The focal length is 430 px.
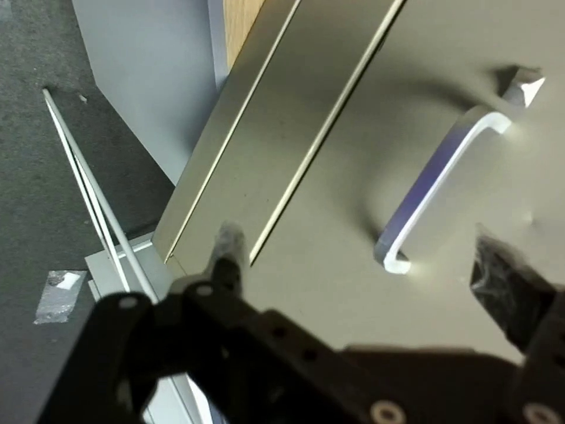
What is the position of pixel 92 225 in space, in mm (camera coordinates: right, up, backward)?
(-619, -43, -1386)

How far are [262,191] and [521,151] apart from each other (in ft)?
0.557

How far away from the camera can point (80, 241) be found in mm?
1392

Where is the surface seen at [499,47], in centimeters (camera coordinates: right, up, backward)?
(11.1, 8.4, -22.3)

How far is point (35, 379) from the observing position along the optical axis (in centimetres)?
157.9

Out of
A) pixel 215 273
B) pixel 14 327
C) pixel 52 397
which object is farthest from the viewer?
pixel 14 327

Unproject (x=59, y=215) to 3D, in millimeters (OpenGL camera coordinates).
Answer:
(-681, -10, -1301)

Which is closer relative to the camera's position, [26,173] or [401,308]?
[401,308]

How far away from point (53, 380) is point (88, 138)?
0.998 meters

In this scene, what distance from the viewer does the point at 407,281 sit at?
9.36 inches

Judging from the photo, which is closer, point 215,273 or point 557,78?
point 215,273

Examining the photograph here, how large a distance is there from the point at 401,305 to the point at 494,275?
0.096 metres

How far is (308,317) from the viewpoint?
27.7cm

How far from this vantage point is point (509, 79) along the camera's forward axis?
0.218 meters

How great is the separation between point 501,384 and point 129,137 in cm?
131.9

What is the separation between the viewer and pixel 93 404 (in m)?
0.077

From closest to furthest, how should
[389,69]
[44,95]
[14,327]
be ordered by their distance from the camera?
[389,69] < [44,95] < [14,327]

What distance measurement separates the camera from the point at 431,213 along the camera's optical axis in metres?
0.234

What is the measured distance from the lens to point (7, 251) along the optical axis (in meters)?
1.267

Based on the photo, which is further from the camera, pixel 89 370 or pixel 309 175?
pixel 309 175

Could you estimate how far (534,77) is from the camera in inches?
8.20

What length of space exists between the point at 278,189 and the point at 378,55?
110 mm

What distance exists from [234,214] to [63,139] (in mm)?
995
